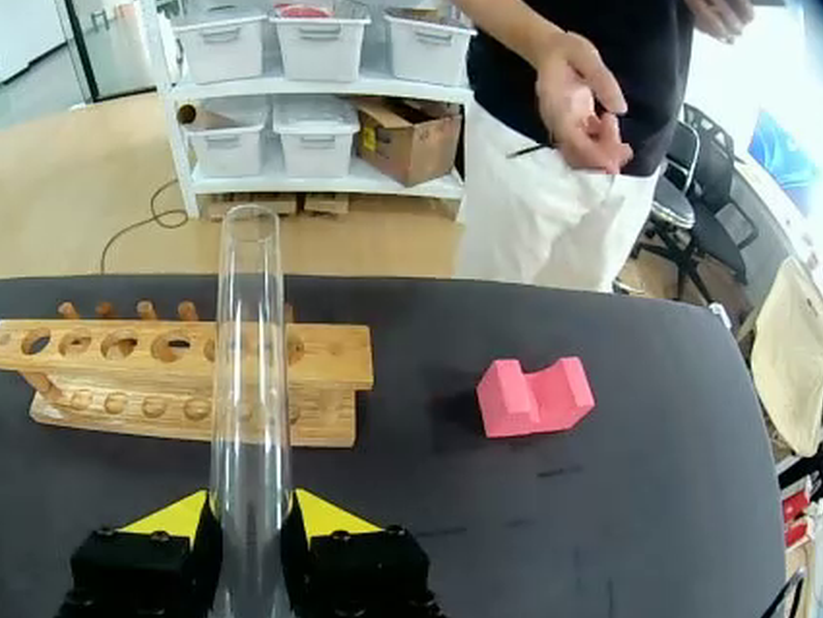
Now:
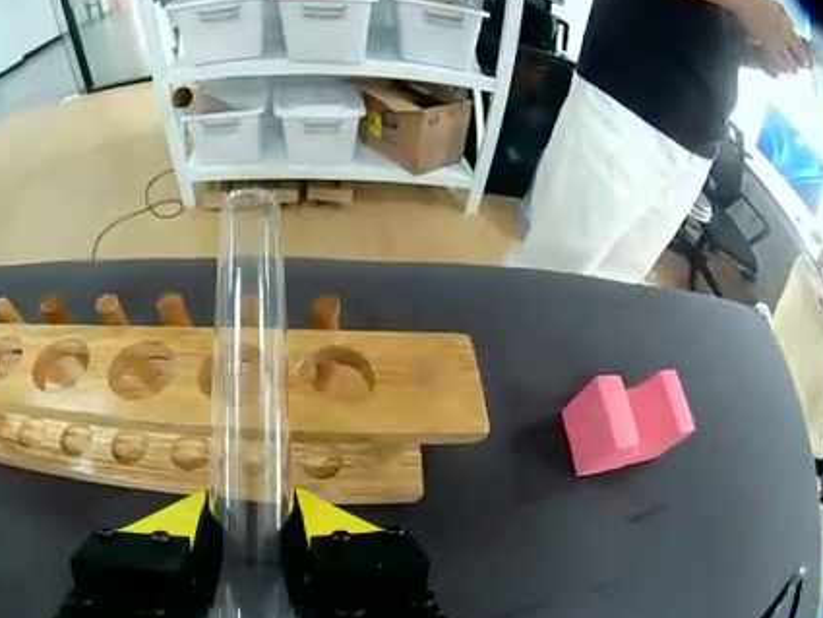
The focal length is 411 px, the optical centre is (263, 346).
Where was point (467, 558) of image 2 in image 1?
[391, 490]
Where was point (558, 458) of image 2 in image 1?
[471, 422]
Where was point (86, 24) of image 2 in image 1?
[91, 32]
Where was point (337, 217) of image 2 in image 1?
[333, 227]
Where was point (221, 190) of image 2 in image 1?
[223, 202]
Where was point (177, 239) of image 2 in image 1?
[181, 249]
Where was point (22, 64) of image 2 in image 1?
[27, 71]
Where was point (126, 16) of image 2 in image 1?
[131, 26]
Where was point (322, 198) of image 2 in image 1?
[319, 209]
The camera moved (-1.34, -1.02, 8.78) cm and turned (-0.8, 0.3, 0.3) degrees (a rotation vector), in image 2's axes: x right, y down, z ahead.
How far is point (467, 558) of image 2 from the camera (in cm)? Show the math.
Same point in image 1: (391, 490)
Lens distortion: too large to triangulate
Depth by eye: about 15.2 cm
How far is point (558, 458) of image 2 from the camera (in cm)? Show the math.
Same point in image 1: (471, 422)
Lens distortion: too large to triangulate
Depth by eye: about 17.2 cm
